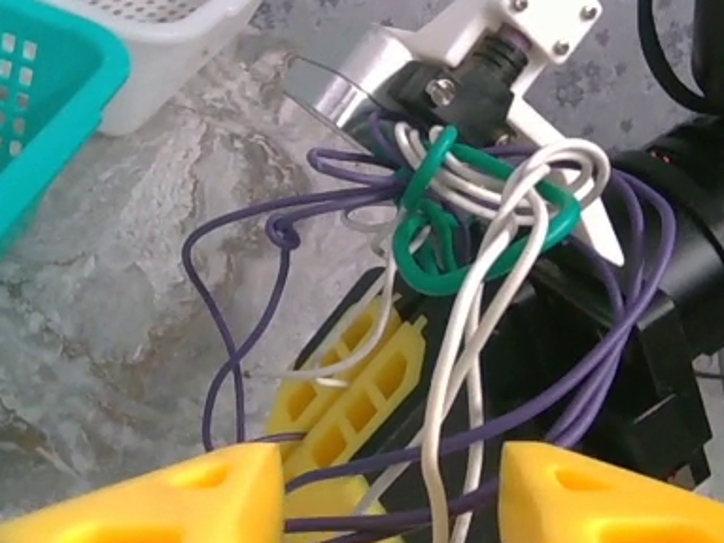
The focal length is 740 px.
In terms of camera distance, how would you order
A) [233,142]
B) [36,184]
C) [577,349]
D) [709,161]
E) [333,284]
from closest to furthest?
1. [577,349]
2. [709,161]
3. [36,184]
4. [333,284]
5. [233,142]

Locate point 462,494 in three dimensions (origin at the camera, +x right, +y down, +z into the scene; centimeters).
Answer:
(2.1, 4.7, 16.1)

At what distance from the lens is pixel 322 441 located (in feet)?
0.613

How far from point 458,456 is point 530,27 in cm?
9.3

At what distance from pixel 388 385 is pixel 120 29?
0.841 ft

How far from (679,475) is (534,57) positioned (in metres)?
0.102

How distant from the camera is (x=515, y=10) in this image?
0.458 feet

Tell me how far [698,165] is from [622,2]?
1.500 feet

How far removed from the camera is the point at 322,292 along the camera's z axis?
424 millimetres

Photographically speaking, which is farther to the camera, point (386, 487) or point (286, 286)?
point (286, 286)

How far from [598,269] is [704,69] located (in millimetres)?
62

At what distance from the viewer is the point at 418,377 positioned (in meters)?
0.171

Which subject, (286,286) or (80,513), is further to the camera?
(286,286)

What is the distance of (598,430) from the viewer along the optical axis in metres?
0.165

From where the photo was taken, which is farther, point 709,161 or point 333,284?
point 333,284

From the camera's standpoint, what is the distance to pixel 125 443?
33.0cm

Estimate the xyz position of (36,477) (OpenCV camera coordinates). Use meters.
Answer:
(-0.131, 0.083, 0.310)

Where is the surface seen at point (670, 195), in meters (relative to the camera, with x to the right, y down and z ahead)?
(0.079, -0.019, 0.186)

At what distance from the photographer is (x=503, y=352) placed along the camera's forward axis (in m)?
0.172

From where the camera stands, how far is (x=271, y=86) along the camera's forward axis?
546 mm

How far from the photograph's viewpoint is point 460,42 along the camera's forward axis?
14.4 centimetres

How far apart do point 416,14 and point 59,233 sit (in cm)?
37.3

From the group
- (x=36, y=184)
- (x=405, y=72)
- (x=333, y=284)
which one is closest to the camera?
(x=405, y=72)
